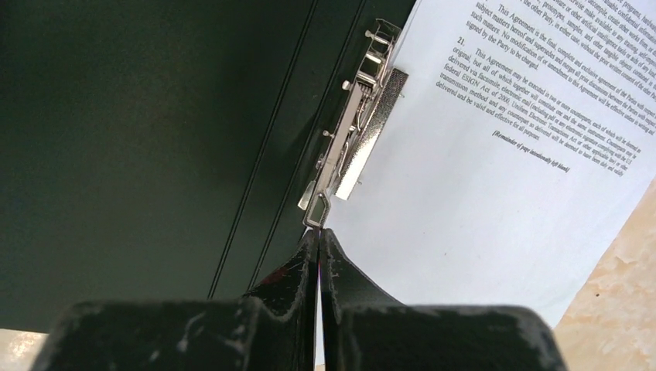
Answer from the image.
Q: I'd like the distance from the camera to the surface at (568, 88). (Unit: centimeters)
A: That's 18.4 centimeters.
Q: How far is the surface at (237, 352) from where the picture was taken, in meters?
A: Somewhere near 0.031 meters.
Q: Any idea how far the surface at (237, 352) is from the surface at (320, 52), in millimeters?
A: That's roughly 137 millimeters.
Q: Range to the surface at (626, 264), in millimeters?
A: I'd estimate 266 millimeters.
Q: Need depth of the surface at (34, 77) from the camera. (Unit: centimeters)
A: The surface at (34, 77) sits about 12.6 centimeters away.
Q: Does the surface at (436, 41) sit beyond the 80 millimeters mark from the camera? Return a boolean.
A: true
